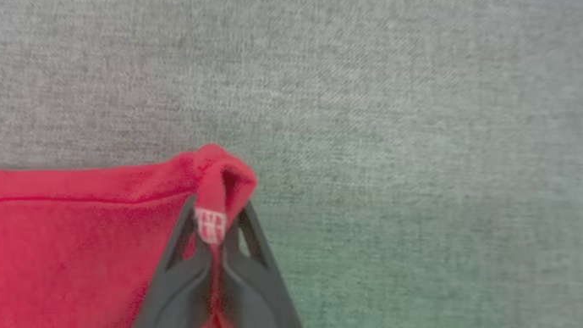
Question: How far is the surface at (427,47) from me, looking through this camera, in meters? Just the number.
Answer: 0.153

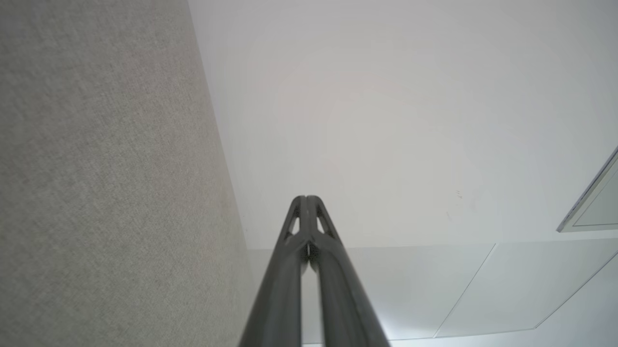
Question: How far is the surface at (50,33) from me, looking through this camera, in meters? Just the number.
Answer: 0.129

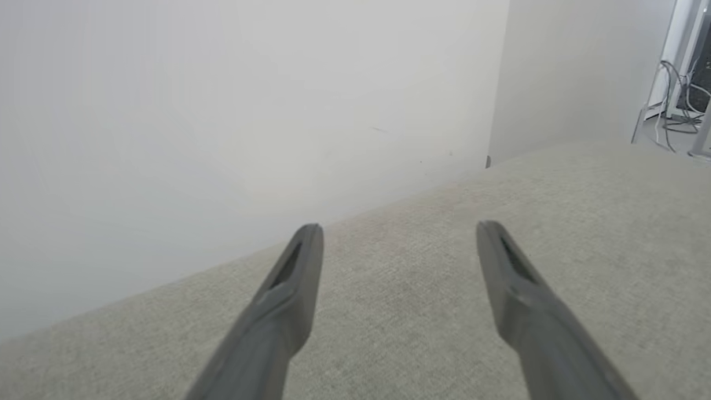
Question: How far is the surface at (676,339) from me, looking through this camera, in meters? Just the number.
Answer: 0.180

